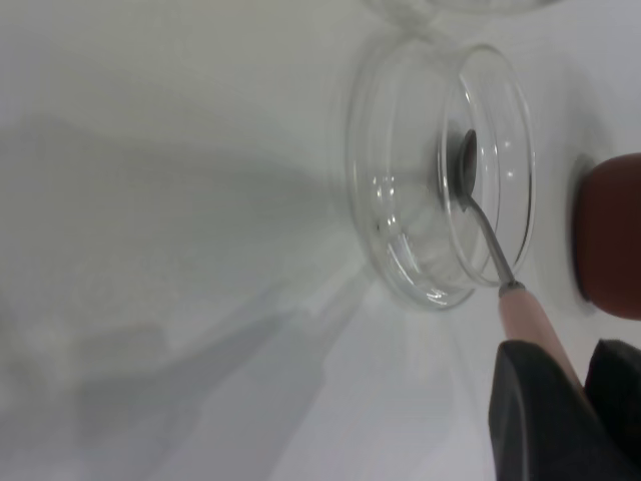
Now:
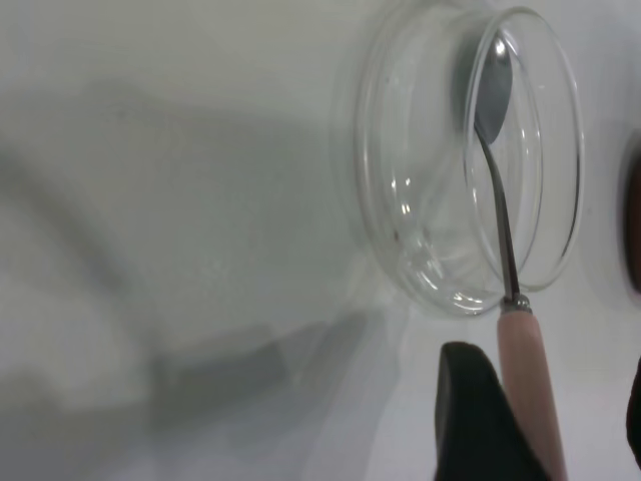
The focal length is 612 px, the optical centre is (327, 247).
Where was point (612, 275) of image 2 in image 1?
[562, 280]
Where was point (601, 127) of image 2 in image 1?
[551, 149]
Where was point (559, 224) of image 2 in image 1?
[516, 233]
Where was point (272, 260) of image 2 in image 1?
[283, 251]
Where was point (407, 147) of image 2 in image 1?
[390, 160]
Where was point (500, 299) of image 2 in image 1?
[467, 295]
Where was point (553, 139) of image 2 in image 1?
[510, 158]
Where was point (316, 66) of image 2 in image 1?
[318, 90]
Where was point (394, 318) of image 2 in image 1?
[379, 307]
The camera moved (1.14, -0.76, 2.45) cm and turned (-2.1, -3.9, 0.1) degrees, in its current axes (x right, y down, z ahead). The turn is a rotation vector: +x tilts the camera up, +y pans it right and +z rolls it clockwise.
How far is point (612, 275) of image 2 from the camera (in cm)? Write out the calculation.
Same point in image 1: (562, 280)
Lens distortion: small
With the camera's turn undone = (562, 280) rotated by (2.1, 3.9, -0.1) degrees = (611, 258)
Disparity in y = 258 − 275 = -17 px
Pixels from centre = 258 − 247 = 11 px
Depth = (focal length × move down − pixels from centre × move ahead) / disparity = (612 × (-0.76) − 11 × 2.45) / (-17) = (-465.12 − 26.95) / (-17) = -492.07 / (-17) = 28.9 cm
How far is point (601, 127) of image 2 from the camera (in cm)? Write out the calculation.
Same point in image 1: (551, 149)
Lens distortion: small
With the camera's turn undone = (551, 149) rotated by (2.1, 3.9, -0.1) degrees = (601, 122)
Disparity in y = 122 − 127 = -5 px, too small to triangulate
Depth by eye ≈ 27.8 cm
